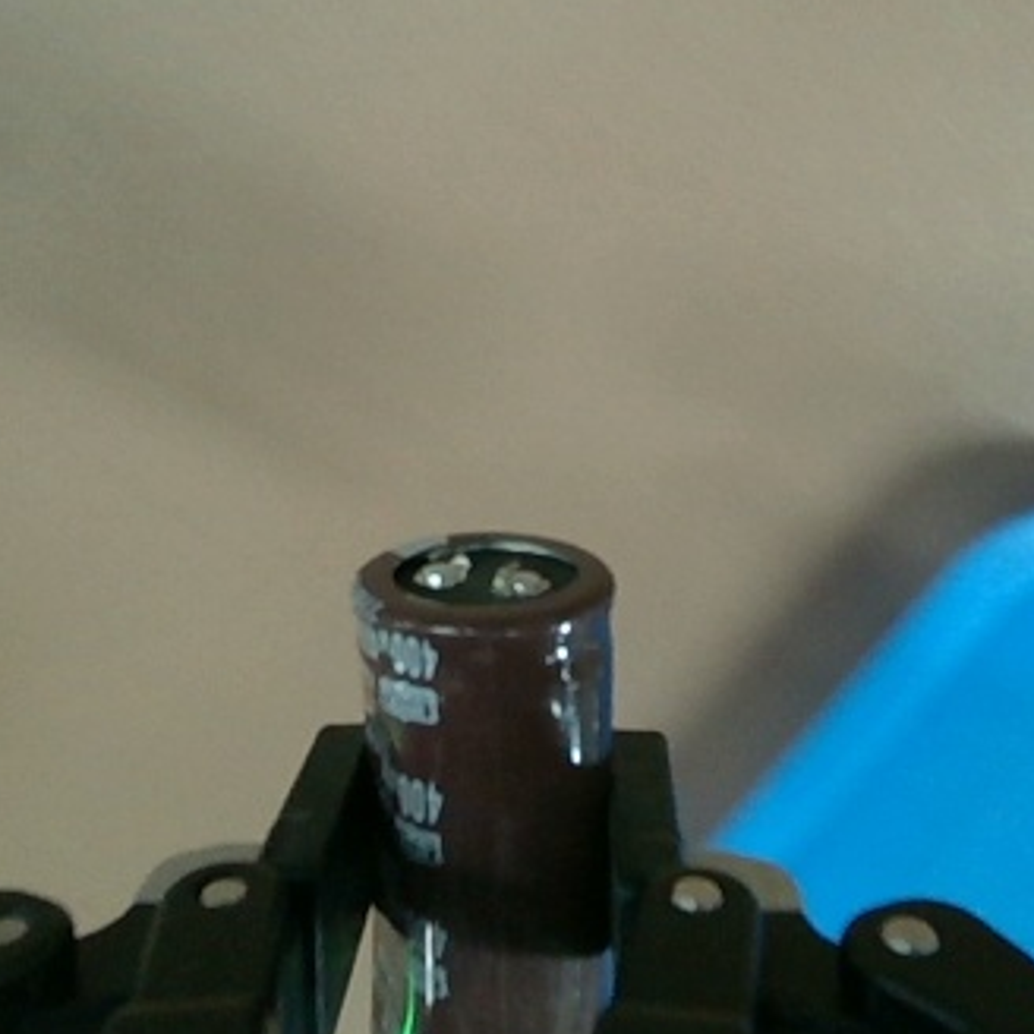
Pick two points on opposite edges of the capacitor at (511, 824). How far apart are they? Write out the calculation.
Actual size ≈ 2.4 cm
Endpoints: (389, 824), (606, 824)
Size in the image = 606 - 389 = 217 px
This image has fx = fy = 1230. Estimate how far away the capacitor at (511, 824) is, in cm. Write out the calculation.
Depth = focal length · actual size / size in the image = 1230 · 2.4 / 217 = 13.6 cm
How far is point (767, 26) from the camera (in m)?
0.27
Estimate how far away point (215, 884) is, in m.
0.12
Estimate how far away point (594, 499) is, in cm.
29.5
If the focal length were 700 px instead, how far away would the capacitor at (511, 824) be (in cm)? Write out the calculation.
Depth = focal length · actual size / size in the image = 700 · 2.4 / 217 = 7.7 cm
